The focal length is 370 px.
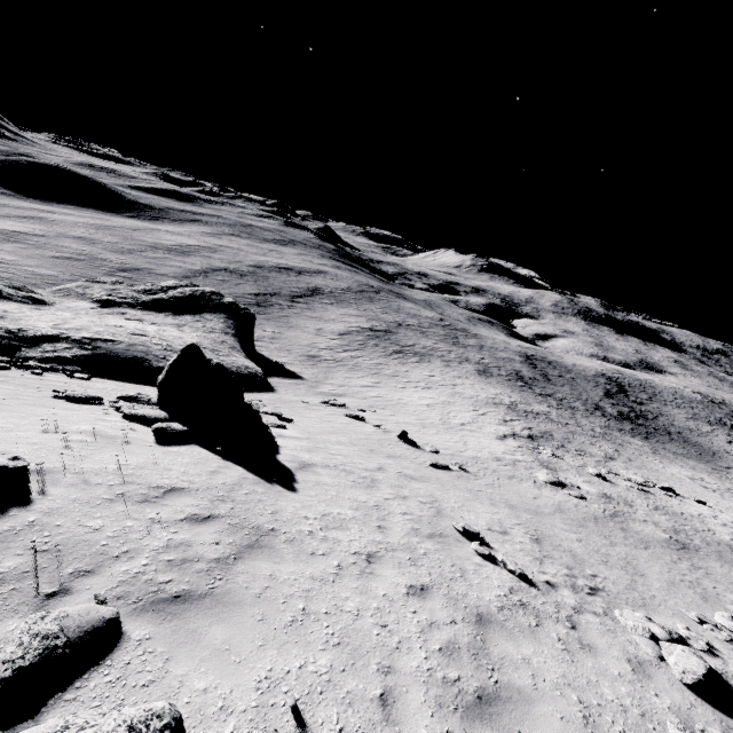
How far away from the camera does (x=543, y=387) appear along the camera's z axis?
54.1m

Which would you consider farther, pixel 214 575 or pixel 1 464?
pixel 1 464

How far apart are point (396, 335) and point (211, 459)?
51901 millimetres

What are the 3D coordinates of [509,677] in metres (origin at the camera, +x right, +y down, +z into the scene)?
(2.02, 4.41, 5.20)

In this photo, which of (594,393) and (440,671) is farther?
(594,393)

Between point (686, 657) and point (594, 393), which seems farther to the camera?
point (594, 393)

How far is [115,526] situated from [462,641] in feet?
18.5

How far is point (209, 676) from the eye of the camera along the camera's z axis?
3922 mm

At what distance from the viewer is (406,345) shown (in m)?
55.5

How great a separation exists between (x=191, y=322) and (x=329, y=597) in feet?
108

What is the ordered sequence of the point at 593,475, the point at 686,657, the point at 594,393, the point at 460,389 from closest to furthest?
1. the point at 686,657
2. the point at 593,475
3. the point at 460,389
4. the point at 594,393

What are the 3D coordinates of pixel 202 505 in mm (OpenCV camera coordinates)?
(-3153, 2670, 7031)

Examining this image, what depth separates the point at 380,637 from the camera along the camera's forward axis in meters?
5.18

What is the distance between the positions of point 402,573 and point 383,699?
2.73m

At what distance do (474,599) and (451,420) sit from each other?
70.3 ft

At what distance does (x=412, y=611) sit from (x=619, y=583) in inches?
287

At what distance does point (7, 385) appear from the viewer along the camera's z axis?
1299 cm

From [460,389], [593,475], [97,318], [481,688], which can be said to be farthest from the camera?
[460,389]

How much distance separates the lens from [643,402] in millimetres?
64375

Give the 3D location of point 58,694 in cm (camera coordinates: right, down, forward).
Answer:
(-281, 300, 335)

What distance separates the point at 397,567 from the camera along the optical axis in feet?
23.4

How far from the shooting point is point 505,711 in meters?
4.64

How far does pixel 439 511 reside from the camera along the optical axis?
10734mm
